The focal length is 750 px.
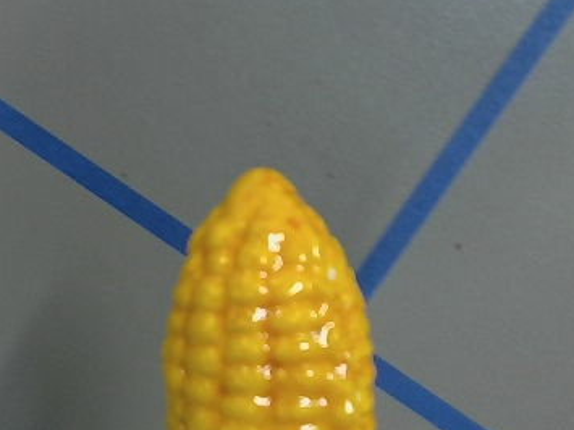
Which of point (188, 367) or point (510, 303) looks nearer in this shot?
point (188, 367)

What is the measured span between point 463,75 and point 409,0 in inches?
1.34

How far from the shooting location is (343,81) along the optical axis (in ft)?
0.933

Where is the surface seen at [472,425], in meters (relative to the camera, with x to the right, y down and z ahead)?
(0.071, 0.082, 0.298)

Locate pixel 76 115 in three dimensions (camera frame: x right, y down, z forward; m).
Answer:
(-0.080, -0.038, 0.279)

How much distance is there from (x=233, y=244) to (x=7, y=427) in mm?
195

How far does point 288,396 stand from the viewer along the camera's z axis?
13.3cm

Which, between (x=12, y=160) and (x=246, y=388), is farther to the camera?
(x=12, y=160)

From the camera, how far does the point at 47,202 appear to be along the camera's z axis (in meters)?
0.281

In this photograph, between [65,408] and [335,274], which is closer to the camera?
[335,274]

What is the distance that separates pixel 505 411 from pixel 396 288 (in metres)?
0.064

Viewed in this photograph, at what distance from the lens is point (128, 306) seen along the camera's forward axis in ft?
0.940

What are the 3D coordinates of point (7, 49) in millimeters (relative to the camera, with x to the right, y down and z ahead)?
(-107, -64, 276)

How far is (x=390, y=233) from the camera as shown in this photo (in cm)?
29.0

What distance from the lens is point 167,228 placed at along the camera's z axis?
0.285m

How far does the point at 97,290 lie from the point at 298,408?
0.559 feet

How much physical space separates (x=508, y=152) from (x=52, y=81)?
175mm

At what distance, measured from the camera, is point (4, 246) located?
282 mm

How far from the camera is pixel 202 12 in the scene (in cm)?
27.9

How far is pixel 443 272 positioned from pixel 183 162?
0.354 ft

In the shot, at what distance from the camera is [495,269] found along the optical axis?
0.294m
